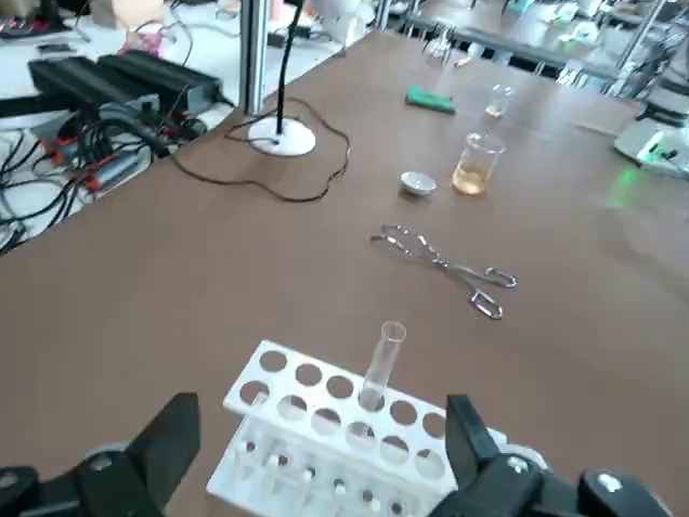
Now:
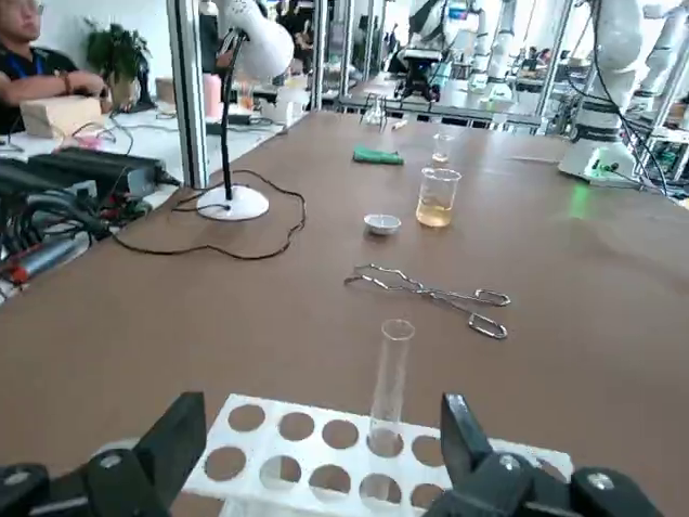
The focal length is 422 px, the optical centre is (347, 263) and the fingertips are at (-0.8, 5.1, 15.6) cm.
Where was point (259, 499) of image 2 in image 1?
[272, 422]
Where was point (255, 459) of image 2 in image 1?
[275, 393]
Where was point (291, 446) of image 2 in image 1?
[303, 389]
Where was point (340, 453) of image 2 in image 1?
[337, 401]
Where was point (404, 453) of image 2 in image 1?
[383, 410]
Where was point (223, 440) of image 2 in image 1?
[254, 375]
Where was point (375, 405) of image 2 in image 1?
[369, 371]
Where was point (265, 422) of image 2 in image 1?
[286, 367]
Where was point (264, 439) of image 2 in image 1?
[284, 380]
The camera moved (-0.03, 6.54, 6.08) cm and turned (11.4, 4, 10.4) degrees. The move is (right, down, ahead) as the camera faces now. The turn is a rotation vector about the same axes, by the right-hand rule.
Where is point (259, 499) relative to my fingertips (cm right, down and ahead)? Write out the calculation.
In image 1: (272, 422)
Lens distortion: small
With the camera's turn undone = (272, 422) rotated by (-11.4, -4, -10.4) degrees = (273, 546)
Disparity in y = 546 - 499 = 47 px
Pixels from centre = 546 - 263 = 283 px
Depth = (focal length * move down - pixels from centre * move ahead) / disparity = (422 * 6.54 - 283 * 6.08) / 47 = (2759.88 - 1720.64) / 47 = 1039.24 / 47 = 22.1 cm
Right of the camera = (x - centre x) * depth / focal length = (259 - 347) * 22.1 / 422 = -4.6 cm
Down from the camera = (y - centre y) * depth / focal length = (499 - 263) * 22.1 / 422 = 12.4 cm
From the fingertips = (right, down, depth) - fingertips = (-4.6, 12.4, 22.1) - (-0.8, 5.1, 15.6) = (-3.8, 7.3, 6.5) cm
Between the fingers? no
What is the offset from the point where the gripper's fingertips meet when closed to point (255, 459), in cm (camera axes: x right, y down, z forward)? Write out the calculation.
In image 1: (275, 393)
Lens distortion: small
With the camera's turn undone = (275, 393) rotated by (-11.4, -4, -10.4) degrees = (272, 510)
Disparity in y = 510 - 459 = 51 px
Pixels from centre = 510 - 263 = 247 px
Depth = (focal length * move down - pixels from centre * move ahead) / disparity = (422 * 6.54 - 247 * 6.08) / 51 = (2759.88 - 1501.76) / 51 = 1258.12 / 51 = 24.7 cm
Right of the camera = (x - centre x) * depth / focal length = (255 - 347) * 24.7 / 422 = -5.4 cm
Down from the camera = (y - centre y) * depth / focal length = (459 - 263) * 24.7 / 422 = 11.5 cm
From the fingertips = (right, down, depth) - fingertips = (-5.4, 11.5, 24.7) - (-0.8, 5.1, 15.6) = (-4.6, 6.4, 9.1) cm
Between the fingers? no
